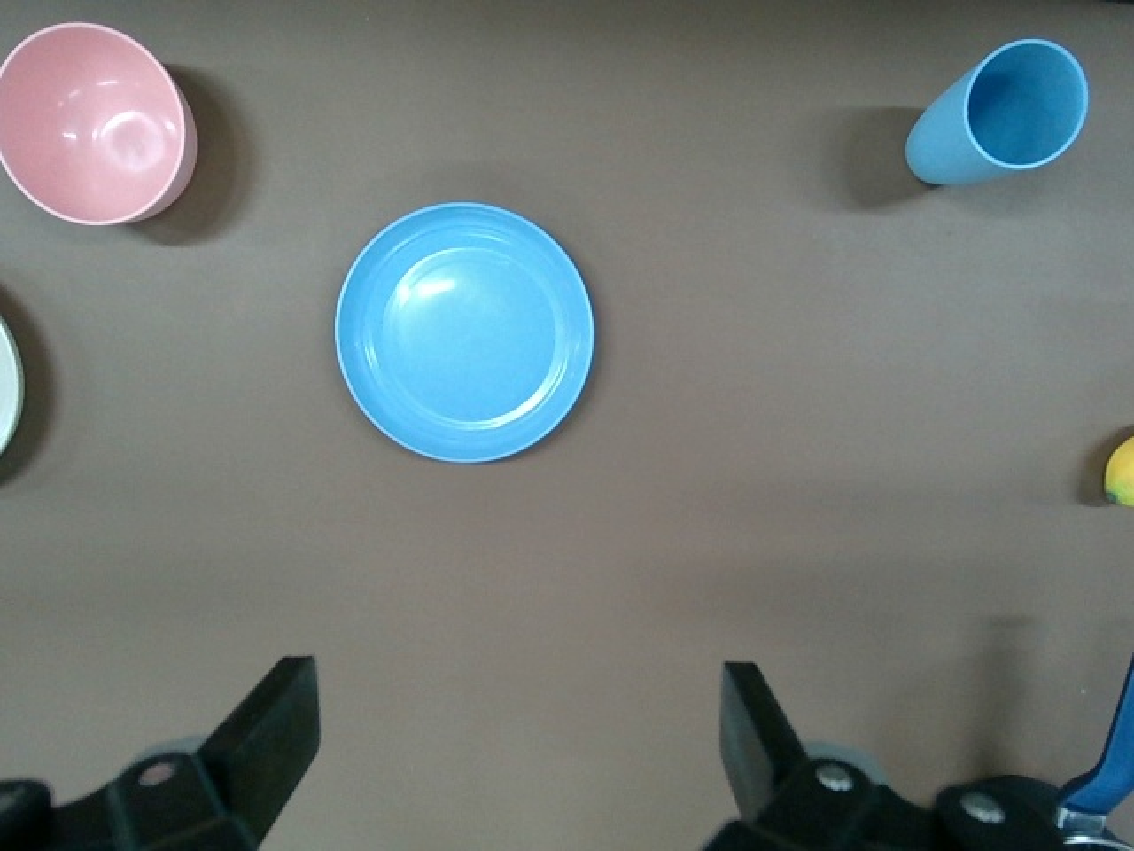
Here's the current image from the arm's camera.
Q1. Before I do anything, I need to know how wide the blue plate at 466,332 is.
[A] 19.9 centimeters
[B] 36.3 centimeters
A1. A

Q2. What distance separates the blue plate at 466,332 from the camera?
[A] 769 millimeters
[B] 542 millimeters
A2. B

